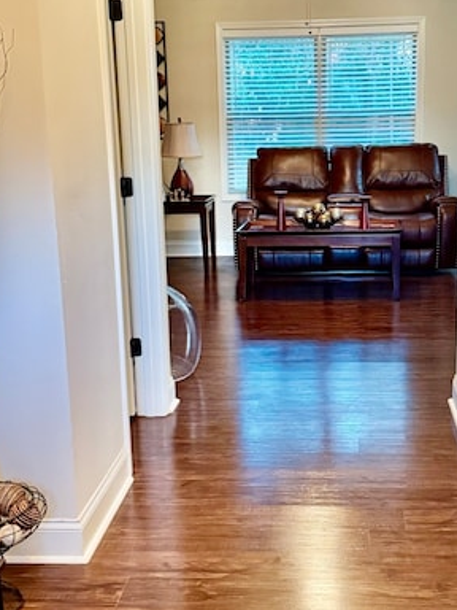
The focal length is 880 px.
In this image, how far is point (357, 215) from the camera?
24.4 feet

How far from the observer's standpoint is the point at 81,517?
2.98m

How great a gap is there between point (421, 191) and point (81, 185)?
209 inches

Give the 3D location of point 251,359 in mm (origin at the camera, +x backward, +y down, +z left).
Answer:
(-5318, 335, -141)

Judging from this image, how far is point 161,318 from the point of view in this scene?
13.9 ft

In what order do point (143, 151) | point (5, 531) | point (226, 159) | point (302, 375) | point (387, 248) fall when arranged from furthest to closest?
point (226, 159), point (387, 248), point (302, 375), point (143, 151), point (5, 531)

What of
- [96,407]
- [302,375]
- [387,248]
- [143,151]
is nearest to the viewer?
[96,407]

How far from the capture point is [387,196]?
7.82 meters

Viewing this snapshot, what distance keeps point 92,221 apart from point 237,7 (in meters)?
5.94

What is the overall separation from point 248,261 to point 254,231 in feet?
0.82

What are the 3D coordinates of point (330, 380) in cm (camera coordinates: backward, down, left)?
(-485, 42, -57)

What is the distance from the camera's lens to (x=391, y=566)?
2.85 m

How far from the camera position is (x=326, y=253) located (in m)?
7.45

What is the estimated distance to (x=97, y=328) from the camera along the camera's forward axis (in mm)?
3220

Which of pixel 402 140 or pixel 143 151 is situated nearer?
pixel 143 151

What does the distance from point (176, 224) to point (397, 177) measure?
230 centimetres

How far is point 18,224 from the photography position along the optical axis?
2.76 meters

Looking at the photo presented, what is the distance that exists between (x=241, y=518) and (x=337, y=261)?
455cm

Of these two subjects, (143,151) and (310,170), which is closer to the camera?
(143,151)

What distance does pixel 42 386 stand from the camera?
2856 millimetres

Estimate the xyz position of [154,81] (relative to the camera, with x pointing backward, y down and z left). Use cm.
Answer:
(-404, -101, 33)

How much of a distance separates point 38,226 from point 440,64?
6.40 meters

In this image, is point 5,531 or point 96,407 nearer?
point 5,531
